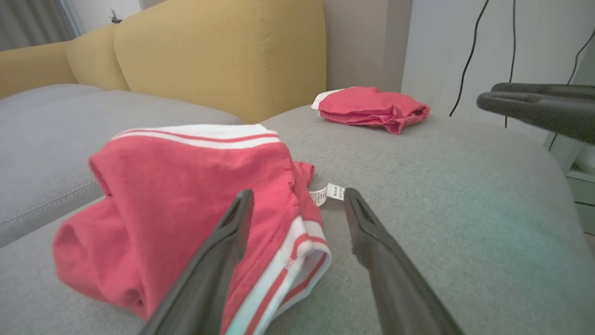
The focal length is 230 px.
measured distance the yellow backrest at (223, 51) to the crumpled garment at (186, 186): 25.6 inches
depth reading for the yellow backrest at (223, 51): 24.8 inches
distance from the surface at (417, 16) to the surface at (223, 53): 26.8 inches
